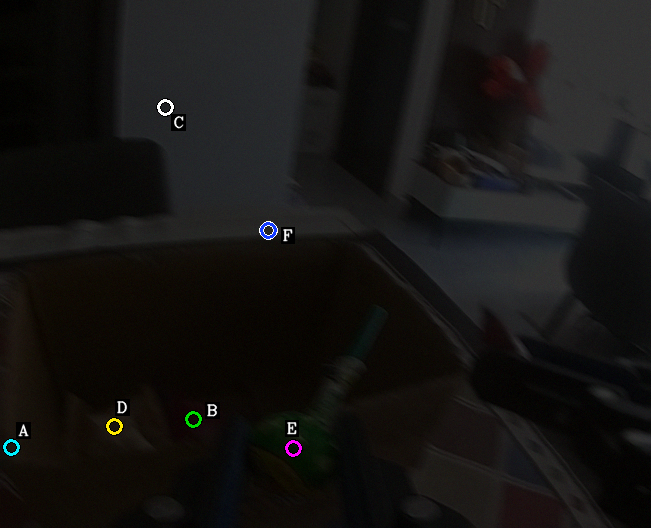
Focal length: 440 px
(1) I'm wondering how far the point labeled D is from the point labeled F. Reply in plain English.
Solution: Straight line: 17.7 inches.
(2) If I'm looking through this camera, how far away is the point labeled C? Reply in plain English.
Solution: Maybe 49.2 inches.
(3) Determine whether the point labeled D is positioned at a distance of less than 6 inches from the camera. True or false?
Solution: False.
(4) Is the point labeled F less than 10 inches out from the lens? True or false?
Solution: False.
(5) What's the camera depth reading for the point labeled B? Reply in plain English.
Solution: Estimated at 11.3 inches.
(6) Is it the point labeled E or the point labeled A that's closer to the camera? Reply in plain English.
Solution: I'd say the point labeled E.
